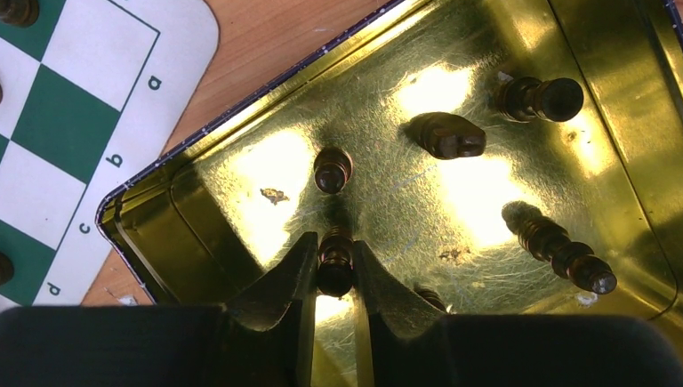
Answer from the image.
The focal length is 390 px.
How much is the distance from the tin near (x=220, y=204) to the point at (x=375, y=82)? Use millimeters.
82 mm

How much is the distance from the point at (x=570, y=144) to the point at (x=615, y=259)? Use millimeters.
58 mm

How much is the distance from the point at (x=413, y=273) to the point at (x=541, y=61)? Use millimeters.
99 mm

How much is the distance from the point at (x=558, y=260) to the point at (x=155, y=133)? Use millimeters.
167 mm

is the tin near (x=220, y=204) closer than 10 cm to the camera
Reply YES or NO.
NO

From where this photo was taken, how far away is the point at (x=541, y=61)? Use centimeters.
14.6 cm

